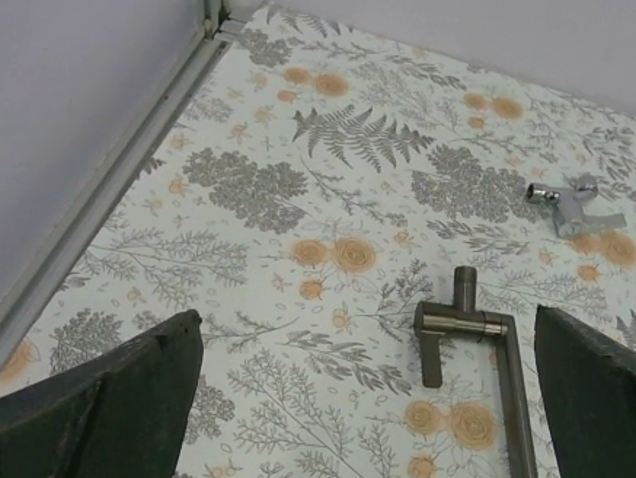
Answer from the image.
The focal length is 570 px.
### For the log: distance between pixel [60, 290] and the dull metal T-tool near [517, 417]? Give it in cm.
37.4 cm

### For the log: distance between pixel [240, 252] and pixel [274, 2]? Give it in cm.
39.3 cm

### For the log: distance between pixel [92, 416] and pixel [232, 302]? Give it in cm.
38.6 cm

